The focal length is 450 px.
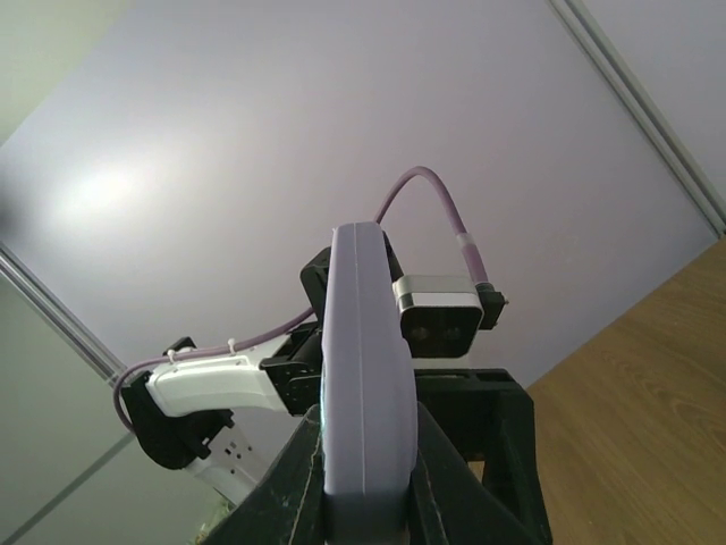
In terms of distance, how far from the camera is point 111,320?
84.0 centimetres

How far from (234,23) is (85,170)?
1.210ft

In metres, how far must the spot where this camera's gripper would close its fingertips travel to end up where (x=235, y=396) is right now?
0.363

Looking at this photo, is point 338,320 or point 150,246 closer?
point 338,320

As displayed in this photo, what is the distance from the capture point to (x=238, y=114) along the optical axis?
0.760 metres

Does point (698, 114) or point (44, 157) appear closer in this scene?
point (698, 114)

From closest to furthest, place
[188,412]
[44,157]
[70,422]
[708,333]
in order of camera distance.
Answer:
[188,412] → [708,333] → [44,157] → [70,422]

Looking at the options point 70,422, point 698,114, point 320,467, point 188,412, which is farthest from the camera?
point 70,422

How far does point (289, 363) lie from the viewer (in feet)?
1.183

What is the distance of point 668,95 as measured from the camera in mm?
681

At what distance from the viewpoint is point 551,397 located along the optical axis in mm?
710

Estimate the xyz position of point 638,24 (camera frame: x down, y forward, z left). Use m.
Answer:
(-0.359, 0.632, -0.393)

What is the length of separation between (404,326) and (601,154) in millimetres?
706

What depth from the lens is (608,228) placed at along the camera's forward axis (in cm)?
78.4

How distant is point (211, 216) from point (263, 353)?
1.533 ft

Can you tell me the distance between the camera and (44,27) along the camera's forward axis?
30.11 inches

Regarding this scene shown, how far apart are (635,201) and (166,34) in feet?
2.819

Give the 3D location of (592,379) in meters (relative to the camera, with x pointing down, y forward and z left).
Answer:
(0.161, 0.675, -0.349)

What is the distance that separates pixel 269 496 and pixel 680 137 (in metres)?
0.892

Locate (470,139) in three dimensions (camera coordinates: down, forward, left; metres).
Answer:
(-0.232, 0.761, -0.181)

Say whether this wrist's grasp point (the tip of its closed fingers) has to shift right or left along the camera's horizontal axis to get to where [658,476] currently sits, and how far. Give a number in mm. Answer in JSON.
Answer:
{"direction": "right", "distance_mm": 319}

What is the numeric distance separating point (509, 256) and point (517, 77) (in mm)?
302

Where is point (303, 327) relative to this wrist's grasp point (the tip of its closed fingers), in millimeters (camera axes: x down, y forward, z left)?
(17, 321, 58)

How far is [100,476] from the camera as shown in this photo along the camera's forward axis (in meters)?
0.909

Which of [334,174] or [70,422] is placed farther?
[70,422]

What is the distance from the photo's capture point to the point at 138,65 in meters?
0.752

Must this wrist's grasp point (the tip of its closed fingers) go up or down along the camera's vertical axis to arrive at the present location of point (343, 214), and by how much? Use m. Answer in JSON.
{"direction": "up", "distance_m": 0.139}
